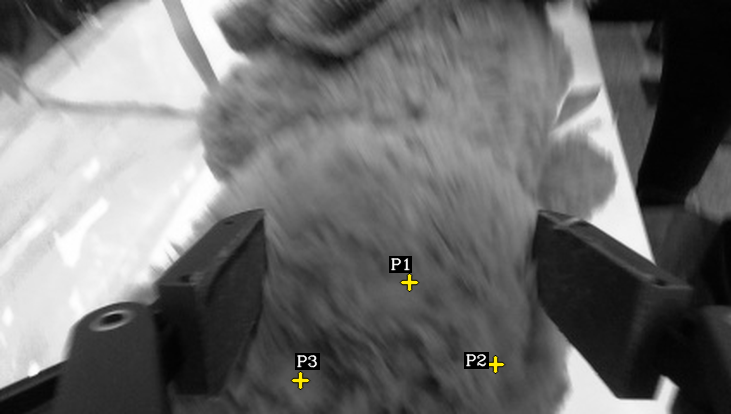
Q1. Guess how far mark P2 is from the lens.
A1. 0.086 m

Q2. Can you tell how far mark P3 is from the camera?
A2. 0.084 m

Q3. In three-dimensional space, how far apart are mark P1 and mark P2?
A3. 0.028 m

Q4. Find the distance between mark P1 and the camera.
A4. 0.086 m

